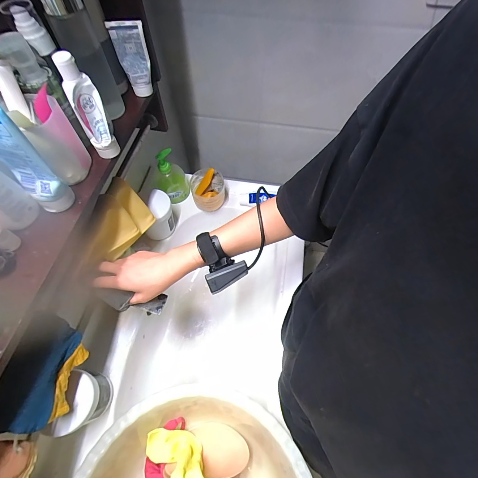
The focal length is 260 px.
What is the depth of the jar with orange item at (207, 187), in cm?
71.0
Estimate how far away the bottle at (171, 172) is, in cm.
69.8
